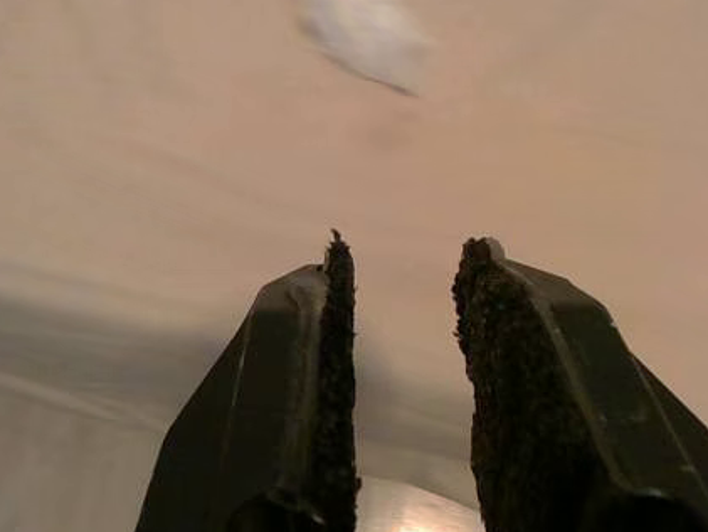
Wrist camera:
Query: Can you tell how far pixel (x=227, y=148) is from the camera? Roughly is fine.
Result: 0.32 m
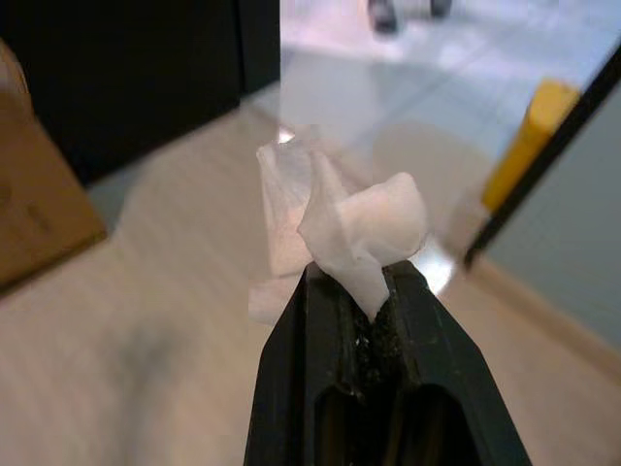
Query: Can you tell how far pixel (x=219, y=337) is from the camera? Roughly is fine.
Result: 0.80 m
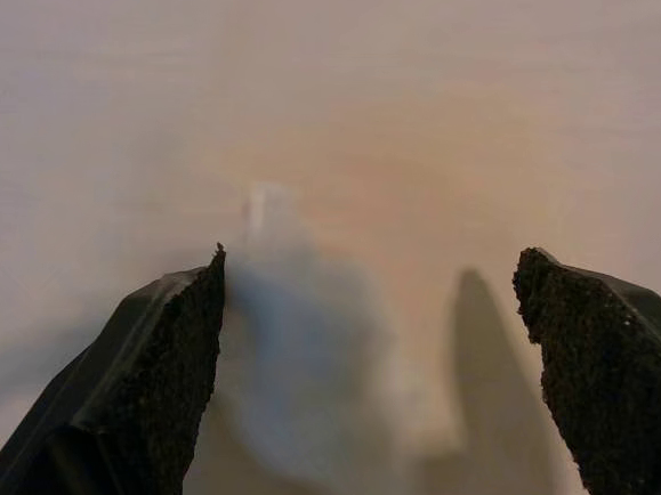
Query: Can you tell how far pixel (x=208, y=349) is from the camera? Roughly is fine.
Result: 0.09 m
